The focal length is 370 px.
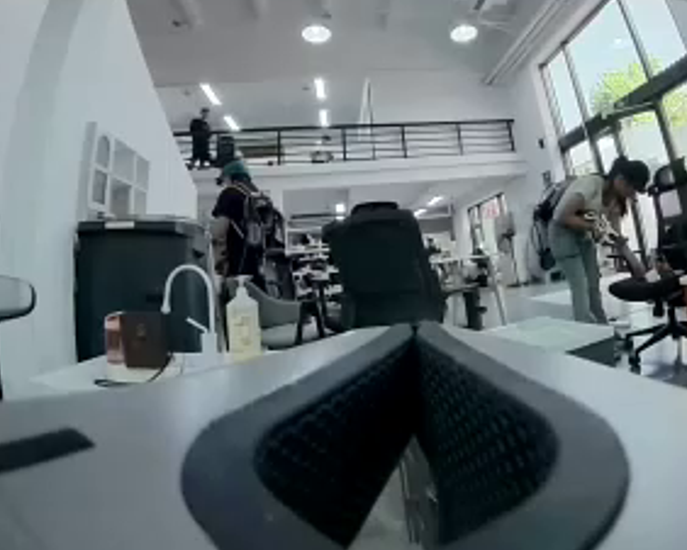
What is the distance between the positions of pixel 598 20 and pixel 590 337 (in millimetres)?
5831

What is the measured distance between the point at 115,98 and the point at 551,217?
3614 millimetres

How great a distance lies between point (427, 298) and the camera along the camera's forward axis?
4.697 ft

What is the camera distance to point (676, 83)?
290.8cm

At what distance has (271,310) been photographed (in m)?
1.968

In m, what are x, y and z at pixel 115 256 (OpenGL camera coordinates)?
(-0.955, 0.028, -1.518)

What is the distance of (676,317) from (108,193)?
12.803 feet

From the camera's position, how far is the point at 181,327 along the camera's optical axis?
1.609m

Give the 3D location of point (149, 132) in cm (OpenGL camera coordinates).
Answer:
(-204.4, 131.9, -349.6)

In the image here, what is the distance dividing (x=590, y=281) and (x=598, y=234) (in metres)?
0.343

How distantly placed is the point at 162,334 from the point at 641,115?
5645mm

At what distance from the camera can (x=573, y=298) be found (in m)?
2.132

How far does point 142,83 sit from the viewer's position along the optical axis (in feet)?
10.836

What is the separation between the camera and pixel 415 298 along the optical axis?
1469mm

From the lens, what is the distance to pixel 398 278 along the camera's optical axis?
1480 mm

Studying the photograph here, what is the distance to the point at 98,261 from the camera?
59.19 inches

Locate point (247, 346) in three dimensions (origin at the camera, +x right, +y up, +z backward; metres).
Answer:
(-0.329, -0.251, -1.335)

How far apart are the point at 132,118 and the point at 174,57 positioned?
4.302 meters
